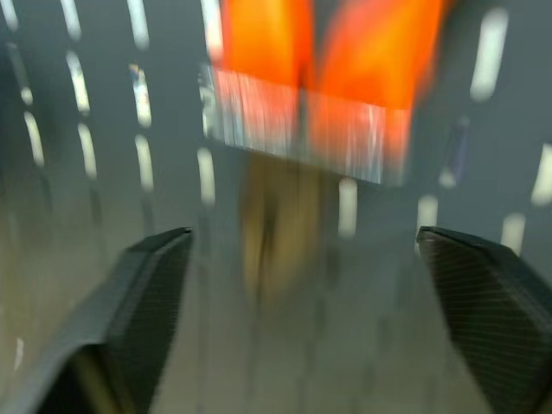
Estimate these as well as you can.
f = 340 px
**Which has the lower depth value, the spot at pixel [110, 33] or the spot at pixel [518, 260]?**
The spot at pixel [518, 260].

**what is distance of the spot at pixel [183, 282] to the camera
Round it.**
9cm.

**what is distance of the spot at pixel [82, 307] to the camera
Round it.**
6cm.

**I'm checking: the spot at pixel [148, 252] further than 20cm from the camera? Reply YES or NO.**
NO.

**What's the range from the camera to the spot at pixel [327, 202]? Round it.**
11cm.

